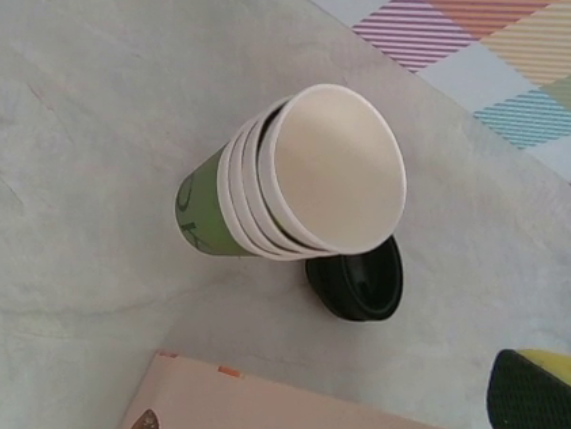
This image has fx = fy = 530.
**how much to nudge the hand left or right for the mint-green cup
Roughly is fine.**
11 mm to the left

